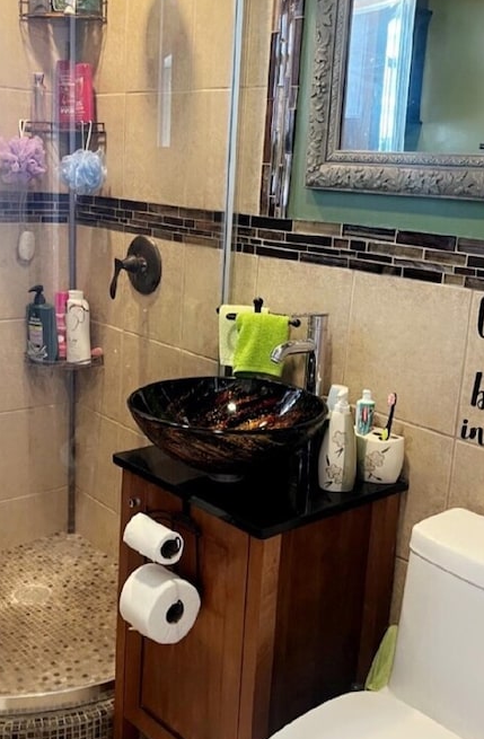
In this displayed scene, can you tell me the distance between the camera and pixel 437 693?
155 centimetres

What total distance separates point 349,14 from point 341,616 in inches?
53.8

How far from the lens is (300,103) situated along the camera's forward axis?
1.93 m

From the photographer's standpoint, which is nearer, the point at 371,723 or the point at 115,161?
the point at 371,723

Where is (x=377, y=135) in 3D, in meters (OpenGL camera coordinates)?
(0.30, 0.52, -1.77)

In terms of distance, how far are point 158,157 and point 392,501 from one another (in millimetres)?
1152

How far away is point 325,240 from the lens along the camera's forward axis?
1920 millimetres

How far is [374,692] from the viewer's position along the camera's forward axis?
5.39 ft

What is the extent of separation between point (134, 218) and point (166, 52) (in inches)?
18.4

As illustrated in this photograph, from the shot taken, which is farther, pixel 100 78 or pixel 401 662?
pixel 100 78

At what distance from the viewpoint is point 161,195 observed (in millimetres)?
2249

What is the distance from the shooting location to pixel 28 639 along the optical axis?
2206mm

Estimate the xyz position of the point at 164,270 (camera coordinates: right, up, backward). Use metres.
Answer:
(-0.23, 0.29, -2.28)

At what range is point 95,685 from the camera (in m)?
2.02

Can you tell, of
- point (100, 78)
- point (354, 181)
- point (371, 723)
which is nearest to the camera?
point (371, 723)

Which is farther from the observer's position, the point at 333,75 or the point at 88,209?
the point at 88,209

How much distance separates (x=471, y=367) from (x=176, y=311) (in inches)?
35.9

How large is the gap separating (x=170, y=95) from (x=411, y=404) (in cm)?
109

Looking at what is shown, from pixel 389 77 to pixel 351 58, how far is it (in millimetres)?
126

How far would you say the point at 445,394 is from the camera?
1730 mm

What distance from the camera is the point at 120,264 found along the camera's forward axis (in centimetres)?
234

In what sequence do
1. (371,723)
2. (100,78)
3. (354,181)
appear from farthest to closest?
(100,78) → (354,181) → (371,723)

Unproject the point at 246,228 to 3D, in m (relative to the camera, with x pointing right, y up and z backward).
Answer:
(0.01, 0.38, -2.14)
